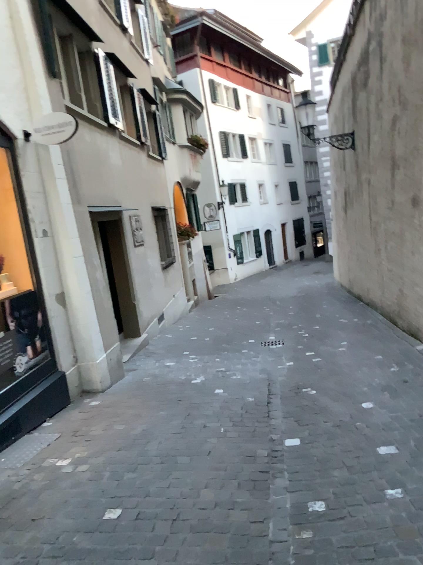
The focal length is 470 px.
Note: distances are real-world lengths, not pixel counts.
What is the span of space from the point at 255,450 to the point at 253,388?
4.63 feet

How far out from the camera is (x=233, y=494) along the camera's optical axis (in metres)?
2.62

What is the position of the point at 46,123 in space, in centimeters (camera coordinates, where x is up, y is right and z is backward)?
(145, -156, -445)

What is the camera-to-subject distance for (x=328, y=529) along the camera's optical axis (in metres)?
2.20

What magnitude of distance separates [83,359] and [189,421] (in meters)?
1.69

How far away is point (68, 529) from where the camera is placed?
2396mm

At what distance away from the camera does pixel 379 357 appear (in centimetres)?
494

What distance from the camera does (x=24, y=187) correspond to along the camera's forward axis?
4.47 metres

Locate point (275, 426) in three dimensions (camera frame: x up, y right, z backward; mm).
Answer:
(-1131, 492, -3539)

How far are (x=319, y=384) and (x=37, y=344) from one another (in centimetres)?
266

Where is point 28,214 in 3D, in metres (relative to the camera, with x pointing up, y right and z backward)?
(0.60, -1.75, -4.50)

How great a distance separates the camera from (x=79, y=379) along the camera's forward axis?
16.4ft

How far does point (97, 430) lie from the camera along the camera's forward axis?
3.77 metres

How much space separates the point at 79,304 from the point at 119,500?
2.67 meters

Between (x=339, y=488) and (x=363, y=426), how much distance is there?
33.1 inches

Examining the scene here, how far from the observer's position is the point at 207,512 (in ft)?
8.09

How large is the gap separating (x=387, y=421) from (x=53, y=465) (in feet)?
7.67

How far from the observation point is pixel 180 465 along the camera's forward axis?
9.93ft
